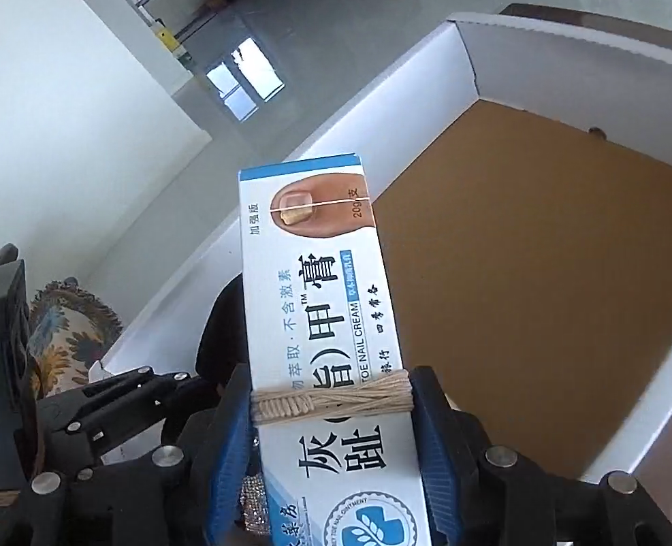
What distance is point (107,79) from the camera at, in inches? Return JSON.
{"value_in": 58.6}
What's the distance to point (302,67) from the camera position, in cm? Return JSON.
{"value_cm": 204.4}
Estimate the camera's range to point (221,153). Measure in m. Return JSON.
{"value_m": 1.882}
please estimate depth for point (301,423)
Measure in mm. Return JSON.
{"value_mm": 102}
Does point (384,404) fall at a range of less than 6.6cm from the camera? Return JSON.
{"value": false}
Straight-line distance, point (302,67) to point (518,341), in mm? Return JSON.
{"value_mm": 2149}
